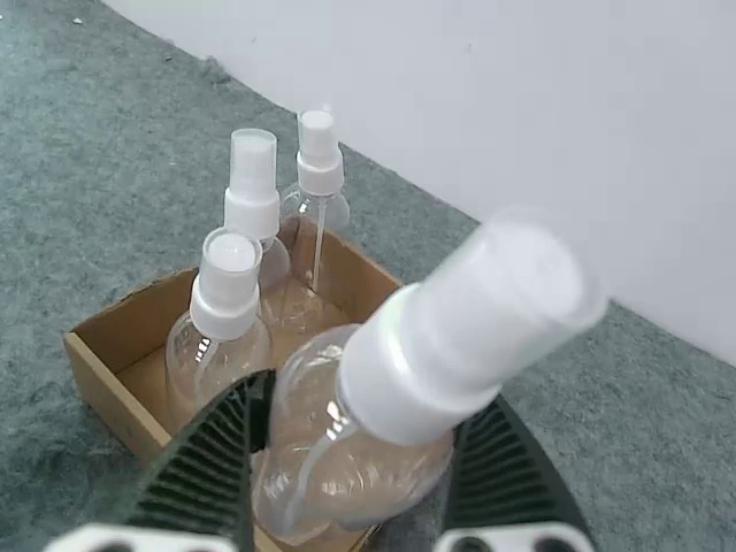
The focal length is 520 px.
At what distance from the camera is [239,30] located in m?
0.481

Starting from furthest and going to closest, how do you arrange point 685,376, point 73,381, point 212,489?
point 685,376 > point 73,381 > point 212,489

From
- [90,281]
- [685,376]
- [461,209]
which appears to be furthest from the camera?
[461,209]

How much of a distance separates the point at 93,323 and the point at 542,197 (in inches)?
13.04

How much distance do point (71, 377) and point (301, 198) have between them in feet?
0.499

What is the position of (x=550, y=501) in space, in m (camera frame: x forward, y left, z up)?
(0.085, -0.028, -0.037)

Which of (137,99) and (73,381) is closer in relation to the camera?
(73,381)

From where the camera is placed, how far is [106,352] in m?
0.265

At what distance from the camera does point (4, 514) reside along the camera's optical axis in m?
0.223

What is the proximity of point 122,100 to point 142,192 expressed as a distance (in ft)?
0.393

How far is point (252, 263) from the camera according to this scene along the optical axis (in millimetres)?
164

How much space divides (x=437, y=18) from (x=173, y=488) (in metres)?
0.389

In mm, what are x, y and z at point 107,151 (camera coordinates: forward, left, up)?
(394, 205, 95)

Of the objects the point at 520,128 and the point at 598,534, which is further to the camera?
the point at 520,128

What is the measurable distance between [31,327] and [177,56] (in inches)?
13.24

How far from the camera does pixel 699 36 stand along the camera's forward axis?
317mm

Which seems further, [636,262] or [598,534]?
[636,262]

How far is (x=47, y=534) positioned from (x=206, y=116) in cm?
34.6

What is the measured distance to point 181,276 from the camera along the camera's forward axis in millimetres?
285

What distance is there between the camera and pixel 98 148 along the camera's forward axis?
1.291 ft

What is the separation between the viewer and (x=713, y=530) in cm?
30.5

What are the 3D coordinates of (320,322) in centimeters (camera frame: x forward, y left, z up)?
(33.1, 3.8, -2.9)

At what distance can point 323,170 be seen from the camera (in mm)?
250
